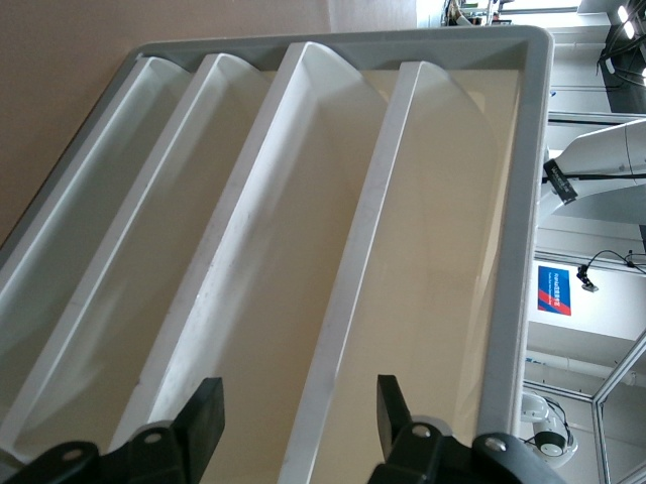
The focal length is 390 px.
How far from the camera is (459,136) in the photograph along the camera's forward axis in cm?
21.6

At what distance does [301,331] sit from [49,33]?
24.5 cm

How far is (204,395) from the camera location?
14.0 cm

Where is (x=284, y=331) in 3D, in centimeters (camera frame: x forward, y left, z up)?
(20.9, 2.2, -4.5)

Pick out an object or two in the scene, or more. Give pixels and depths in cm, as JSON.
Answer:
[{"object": "top drawer", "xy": [444, 261], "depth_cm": 20.4}]

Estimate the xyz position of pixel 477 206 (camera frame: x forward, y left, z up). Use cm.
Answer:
(20.1, -7.8, 2.1)

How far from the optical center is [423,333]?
0.19 m

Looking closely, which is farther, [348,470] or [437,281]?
[437,281]

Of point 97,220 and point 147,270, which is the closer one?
point 147,270

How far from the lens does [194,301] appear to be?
0.17 metres

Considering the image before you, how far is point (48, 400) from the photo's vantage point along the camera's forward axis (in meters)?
0.19

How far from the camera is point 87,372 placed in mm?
204

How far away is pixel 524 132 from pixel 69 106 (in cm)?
28.2

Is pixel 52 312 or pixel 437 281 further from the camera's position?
pixel 52 312

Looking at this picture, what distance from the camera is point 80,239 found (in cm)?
25.3

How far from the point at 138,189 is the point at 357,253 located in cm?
14.3

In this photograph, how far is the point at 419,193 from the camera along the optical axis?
0.21 m

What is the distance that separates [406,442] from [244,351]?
107 mm
